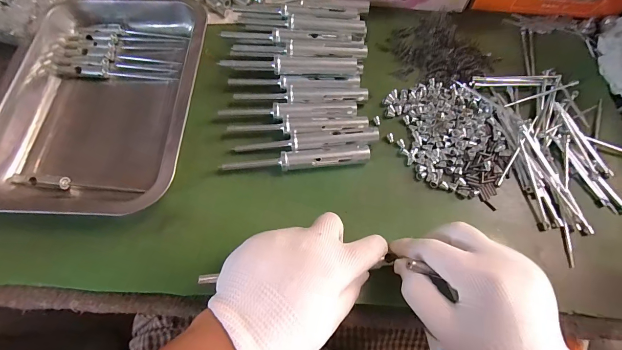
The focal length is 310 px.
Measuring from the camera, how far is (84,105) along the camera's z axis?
323 mm

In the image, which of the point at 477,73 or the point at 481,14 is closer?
the point at 477,73

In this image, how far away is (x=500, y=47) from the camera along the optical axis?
37.0 centimetres

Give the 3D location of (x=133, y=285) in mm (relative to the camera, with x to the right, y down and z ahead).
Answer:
(-153, 95, 263)

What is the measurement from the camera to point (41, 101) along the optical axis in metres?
0.322

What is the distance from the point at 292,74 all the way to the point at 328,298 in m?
0.232

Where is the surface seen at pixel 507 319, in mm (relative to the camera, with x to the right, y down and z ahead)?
(120, 89, 187)

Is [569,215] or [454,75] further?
[454,75]

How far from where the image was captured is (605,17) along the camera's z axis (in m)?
0.385

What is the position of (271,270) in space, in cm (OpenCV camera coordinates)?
(-2.6, 6.2, 19.8)

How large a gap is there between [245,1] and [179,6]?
8.1 centimetres

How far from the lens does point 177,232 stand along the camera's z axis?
28.1 centimetres

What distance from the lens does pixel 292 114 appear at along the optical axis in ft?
1.033

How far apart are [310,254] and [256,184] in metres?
0.117

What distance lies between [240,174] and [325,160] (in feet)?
0.277

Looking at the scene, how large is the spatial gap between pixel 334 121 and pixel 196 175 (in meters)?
0.148

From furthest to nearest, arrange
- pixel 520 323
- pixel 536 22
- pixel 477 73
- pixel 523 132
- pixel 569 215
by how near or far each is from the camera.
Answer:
pixel 536 22 > pixel 477 73 > pixel 523 132 > pixel 569 215 > pixel 520 323

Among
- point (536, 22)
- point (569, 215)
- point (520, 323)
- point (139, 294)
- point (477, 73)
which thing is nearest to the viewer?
point (520, 323)

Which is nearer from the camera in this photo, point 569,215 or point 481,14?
point 569,215

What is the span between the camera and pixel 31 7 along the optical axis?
0.353m

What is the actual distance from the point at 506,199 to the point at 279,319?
0.248 meters

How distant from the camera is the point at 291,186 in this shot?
0.978 ft

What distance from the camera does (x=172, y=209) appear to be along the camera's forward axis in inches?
11.36
